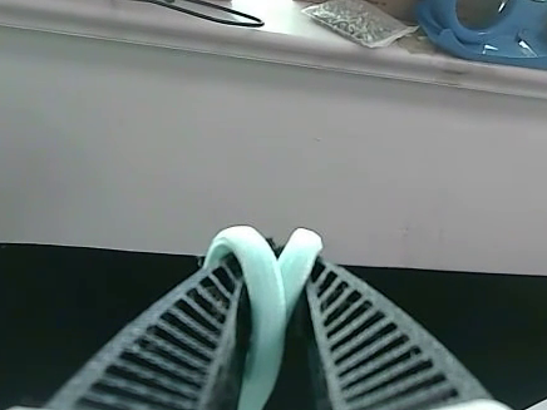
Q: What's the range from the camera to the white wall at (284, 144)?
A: 20.3 inches
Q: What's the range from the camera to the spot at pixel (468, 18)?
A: 19.4 inches
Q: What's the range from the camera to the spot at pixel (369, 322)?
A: 4.2 inches
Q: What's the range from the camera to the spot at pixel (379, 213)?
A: 22.8 inches
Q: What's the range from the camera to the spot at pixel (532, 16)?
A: 19.4 inches
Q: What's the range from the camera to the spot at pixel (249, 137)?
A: 20.0 inches
